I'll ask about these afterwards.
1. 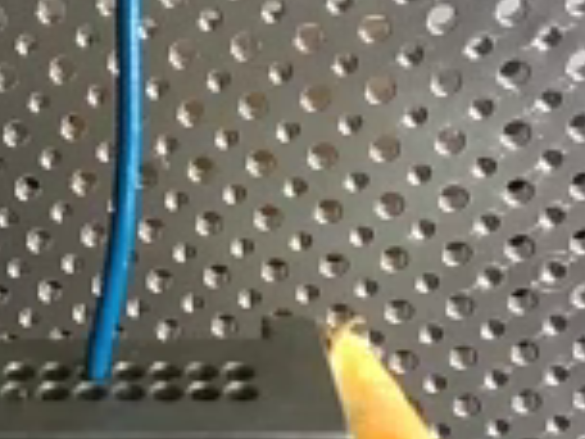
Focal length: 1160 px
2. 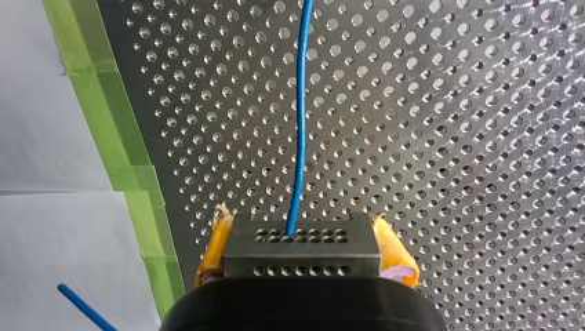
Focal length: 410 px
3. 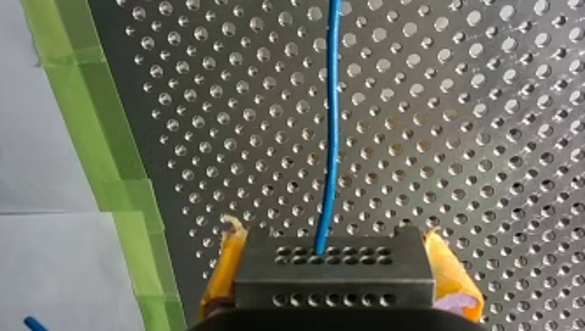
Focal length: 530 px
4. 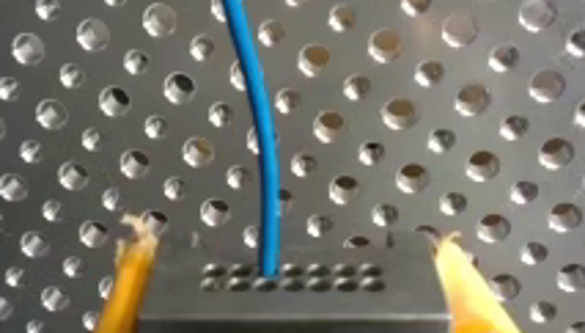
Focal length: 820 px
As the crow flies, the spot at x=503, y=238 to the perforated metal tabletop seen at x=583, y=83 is 5.0 cm.
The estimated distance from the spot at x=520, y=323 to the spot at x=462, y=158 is 5.7 cm.
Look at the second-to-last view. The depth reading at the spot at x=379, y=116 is 36.5 cm.
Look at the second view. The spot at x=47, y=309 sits 53.9 cm from the camera.
